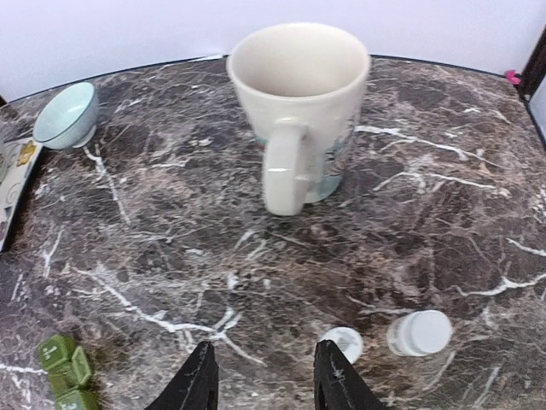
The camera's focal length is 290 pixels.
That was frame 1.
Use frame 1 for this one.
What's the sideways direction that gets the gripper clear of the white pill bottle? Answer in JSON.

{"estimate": "left"}

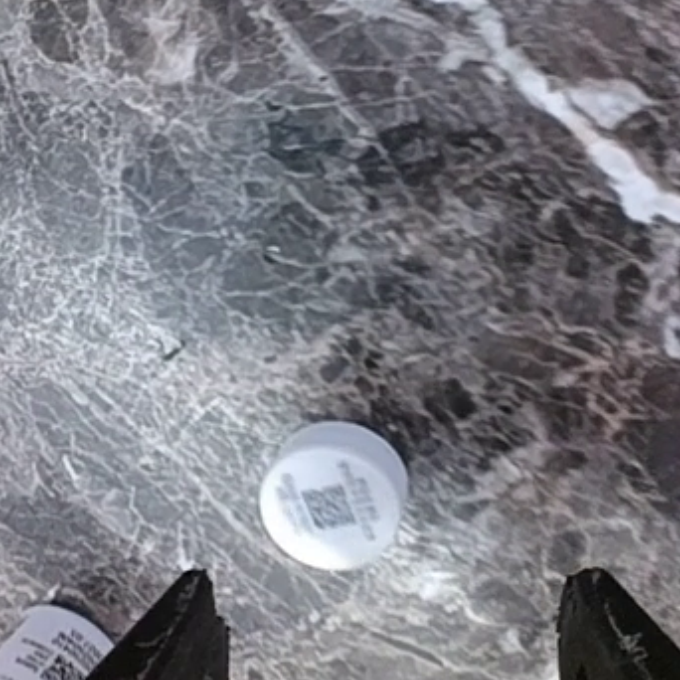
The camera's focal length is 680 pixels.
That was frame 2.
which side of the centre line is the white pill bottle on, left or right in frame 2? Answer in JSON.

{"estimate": "left"}

